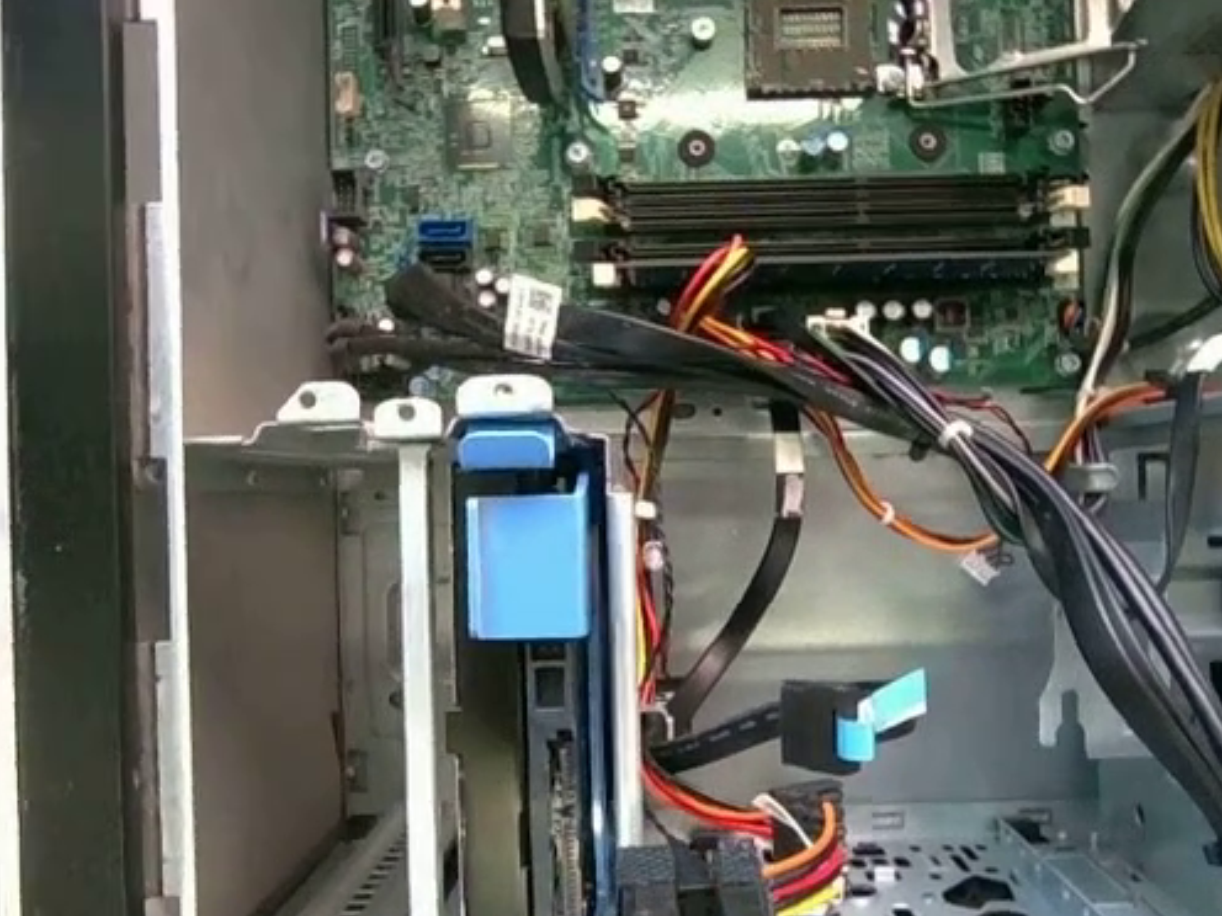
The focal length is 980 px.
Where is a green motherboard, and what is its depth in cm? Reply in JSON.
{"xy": [725, 23], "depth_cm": 31.7}
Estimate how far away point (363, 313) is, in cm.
31.8
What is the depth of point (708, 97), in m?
0.317
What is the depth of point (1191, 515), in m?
0.252
